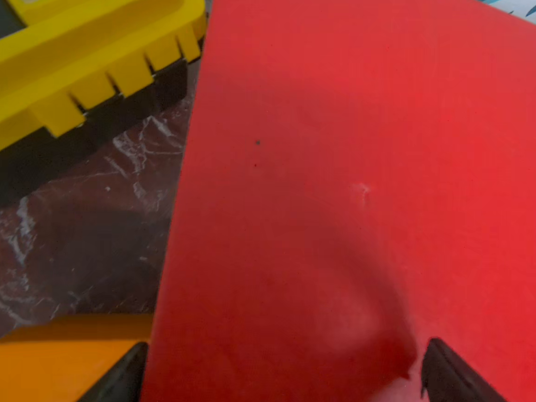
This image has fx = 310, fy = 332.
Prompt: I need to point straight at the red box located at (422, 140). How much left/right, how much up/down?
Response: 5.4 cm right / 4.4 cm up

Prompt: Along the hand's own axes, what displacement gets it to the yellow plastic toolbox located at (13, 45)?
Response: 15.3 cm left / 7.1 cm up / 12.3 cm forward

Prompt: Project the fingertip-to-red box located at (422, 140) vector onto the approach axis: how long is it?
Response: Roughly 5.6 cm

